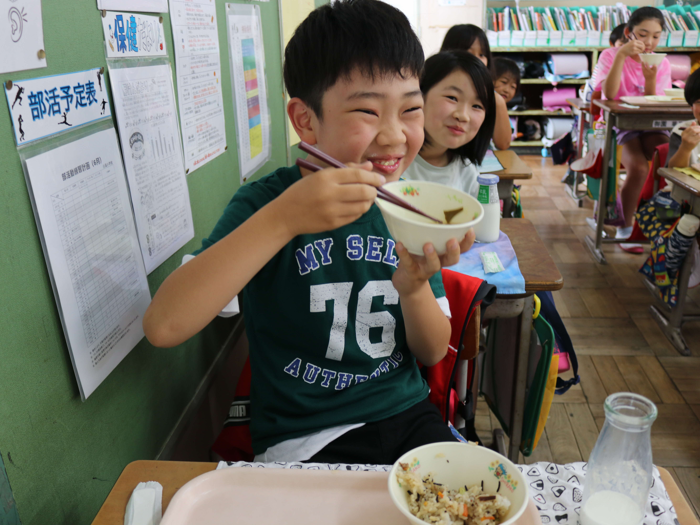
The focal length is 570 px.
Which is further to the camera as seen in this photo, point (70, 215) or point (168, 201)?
point (168, 201)

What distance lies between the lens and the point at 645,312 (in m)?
2.99

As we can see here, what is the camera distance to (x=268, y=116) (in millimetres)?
2039

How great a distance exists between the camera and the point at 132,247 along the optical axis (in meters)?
1.00

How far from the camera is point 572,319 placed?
116 inches

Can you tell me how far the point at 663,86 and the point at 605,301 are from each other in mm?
1958

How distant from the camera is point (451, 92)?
196 centimetres

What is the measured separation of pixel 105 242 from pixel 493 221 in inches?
44.0

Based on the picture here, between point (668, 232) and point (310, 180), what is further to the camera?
point (668, 232)

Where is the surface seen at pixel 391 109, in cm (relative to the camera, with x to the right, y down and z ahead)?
(7, -26, 97)

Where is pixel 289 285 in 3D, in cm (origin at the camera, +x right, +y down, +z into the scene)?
(-11, 4, 103)

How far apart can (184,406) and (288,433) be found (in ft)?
1.21

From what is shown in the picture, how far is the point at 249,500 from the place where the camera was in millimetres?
696

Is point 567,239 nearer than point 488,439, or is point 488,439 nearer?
point 488,439

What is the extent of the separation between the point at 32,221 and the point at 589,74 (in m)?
6.54

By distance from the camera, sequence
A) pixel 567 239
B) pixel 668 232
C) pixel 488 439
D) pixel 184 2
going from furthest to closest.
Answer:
pixel 567 239 > pixel 668 232 > pixel 488 439 > pixel 184 2

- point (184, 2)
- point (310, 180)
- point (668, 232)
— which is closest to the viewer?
point (310, 180)

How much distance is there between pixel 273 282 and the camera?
41.1 inches

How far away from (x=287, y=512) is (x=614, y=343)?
242 cm

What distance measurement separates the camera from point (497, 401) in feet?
6.11

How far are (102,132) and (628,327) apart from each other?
269 centimetres

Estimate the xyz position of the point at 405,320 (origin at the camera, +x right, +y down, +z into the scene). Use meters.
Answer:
(0.10, 0.11, 1.05)

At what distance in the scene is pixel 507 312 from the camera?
1.48m
